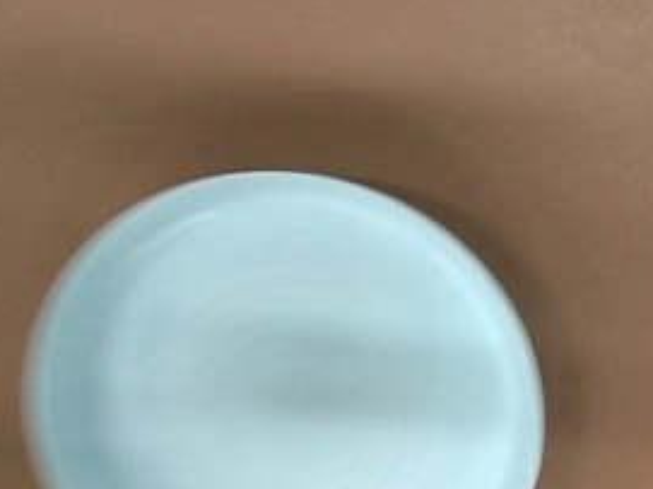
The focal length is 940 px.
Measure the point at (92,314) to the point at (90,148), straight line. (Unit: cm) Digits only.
5.9
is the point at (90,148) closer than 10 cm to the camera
No.
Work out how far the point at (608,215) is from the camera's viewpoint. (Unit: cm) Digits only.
31.5
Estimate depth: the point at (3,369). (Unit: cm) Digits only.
36.6
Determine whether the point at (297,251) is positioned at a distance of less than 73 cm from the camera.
Yes.
